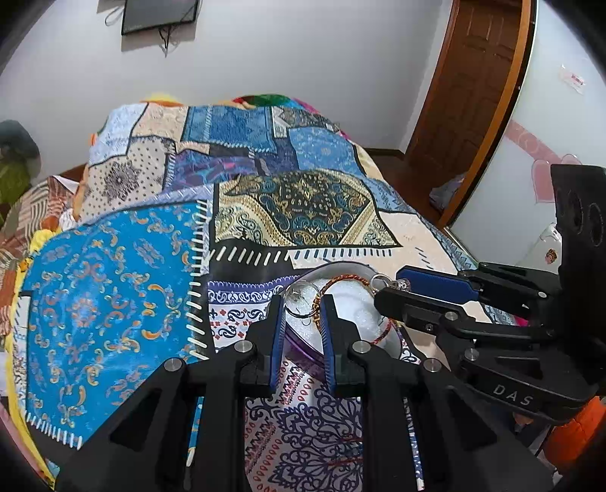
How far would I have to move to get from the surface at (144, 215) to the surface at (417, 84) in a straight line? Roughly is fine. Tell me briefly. Roughly 225 cm in a straight line.
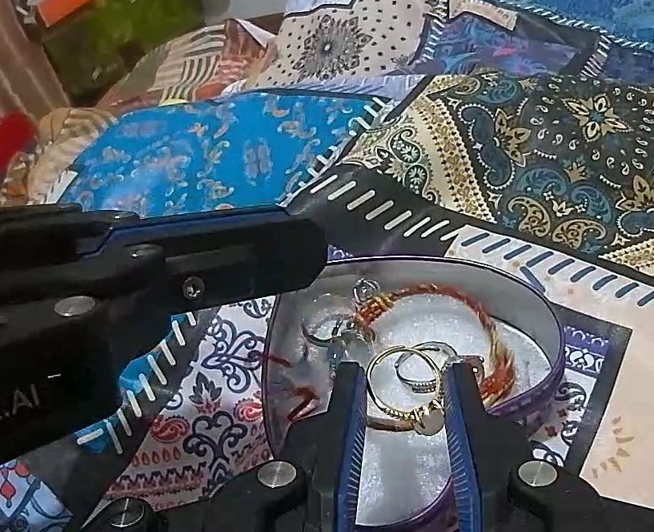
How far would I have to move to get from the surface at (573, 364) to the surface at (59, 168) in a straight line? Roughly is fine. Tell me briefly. Roughly 91 cm in a straight line.
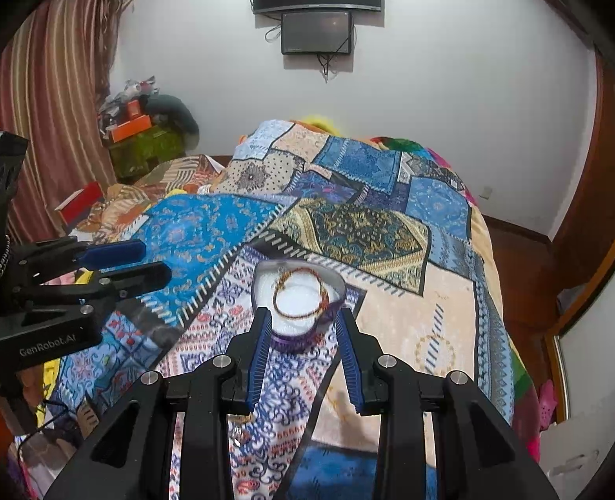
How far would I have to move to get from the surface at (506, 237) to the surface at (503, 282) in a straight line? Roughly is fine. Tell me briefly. Roughly 55 cm in a straight line.
